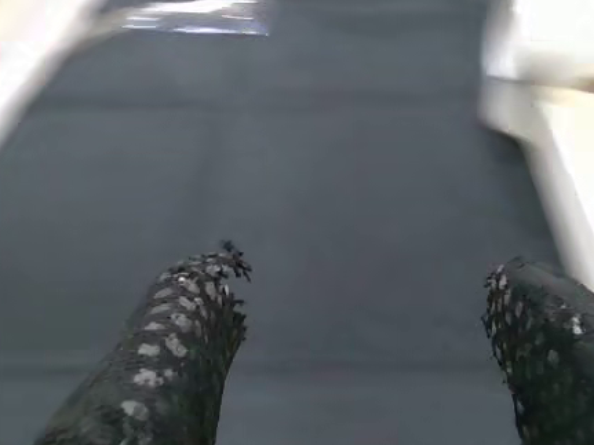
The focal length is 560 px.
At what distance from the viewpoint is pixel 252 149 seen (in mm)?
328

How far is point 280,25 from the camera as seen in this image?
17.87 inches

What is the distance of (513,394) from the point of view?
86 mm

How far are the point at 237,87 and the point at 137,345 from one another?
0.334 meters

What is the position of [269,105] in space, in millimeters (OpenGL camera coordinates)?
(-18, 76, -364)

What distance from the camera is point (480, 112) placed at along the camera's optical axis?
34.3 centimetres

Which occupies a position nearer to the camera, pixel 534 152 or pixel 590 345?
pixel 590 345

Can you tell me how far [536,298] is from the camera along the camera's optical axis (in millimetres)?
81

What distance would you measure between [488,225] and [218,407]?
22.1 cm

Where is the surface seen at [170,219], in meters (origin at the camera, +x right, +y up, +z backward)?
(-0.065, 0.001, -0.285)

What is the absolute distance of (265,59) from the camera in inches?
16.20

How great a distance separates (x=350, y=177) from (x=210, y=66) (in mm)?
165

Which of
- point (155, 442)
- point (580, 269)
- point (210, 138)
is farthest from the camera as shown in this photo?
point (210, 138)

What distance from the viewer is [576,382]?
68mm

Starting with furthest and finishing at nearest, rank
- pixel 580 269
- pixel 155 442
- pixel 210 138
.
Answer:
1. pixel 210 138
2. pixel 580 269
3. pixel 155 442

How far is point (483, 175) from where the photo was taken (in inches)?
11.73

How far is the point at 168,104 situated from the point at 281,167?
0.351 ft

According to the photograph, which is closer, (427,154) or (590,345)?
(590,345)

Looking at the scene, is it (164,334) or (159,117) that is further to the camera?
(159,117)

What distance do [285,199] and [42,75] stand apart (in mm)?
238

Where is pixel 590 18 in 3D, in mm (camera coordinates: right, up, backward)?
(173, 120, -323)

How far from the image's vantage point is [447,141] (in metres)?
0.323

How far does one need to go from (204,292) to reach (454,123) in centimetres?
28.4
